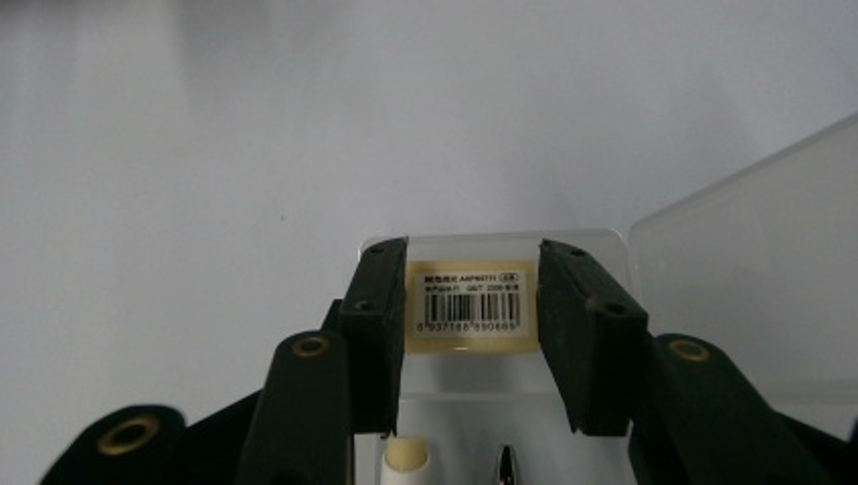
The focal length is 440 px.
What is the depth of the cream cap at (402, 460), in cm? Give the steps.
Real span ≈ 1.3 cm
Edges: (381, 460), (430, 460)
Apparent span = 430 - 381 = 49 px
Distance = focal length * real span / apparent span = 440 * 1.3 / 49 = 11.7 cm
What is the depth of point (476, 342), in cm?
9.0
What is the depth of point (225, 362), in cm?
13.9
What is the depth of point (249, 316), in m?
0.143
